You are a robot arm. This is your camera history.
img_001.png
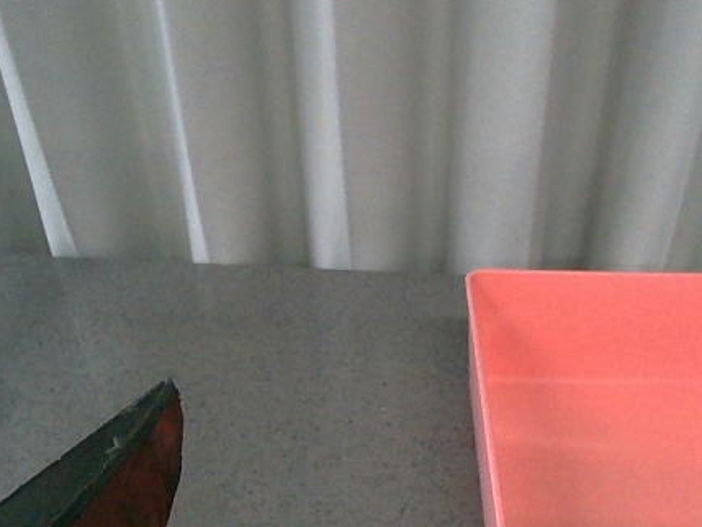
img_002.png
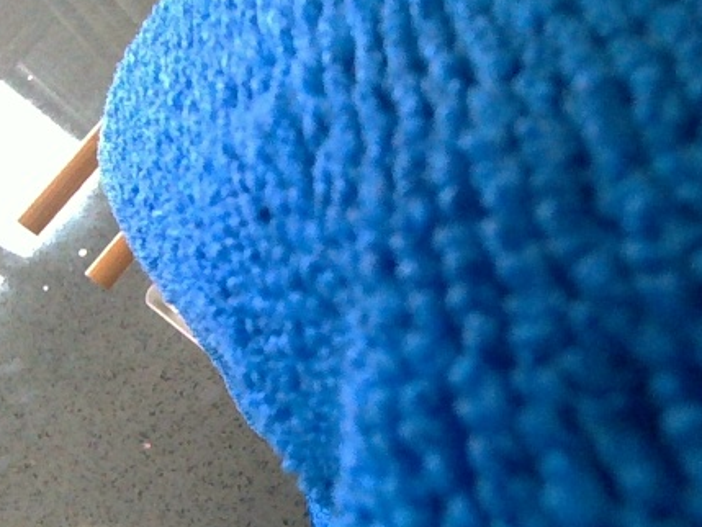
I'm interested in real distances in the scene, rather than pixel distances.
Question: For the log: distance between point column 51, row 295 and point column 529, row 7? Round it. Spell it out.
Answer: Fifty-five centimetres

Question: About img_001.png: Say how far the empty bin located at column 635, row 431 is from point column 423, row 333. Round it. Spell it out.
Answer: Twenty-one centimetres

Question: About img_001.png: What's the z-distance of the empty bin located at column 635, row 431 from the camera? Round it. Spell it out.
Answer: Forty-nine centimetres

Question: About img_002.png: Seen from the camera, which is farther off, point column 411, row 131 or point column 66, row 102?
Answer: Point column 66, row 102

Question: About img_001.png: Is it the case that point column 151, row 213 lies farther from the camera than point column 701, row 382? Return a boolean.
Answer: True

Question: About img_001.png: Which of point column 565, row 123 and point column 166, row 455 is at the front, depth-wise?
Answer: Point column 166, row 455

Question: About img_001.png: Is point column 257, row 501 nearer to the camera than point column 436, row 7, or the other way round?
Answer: Point column 257, row 501

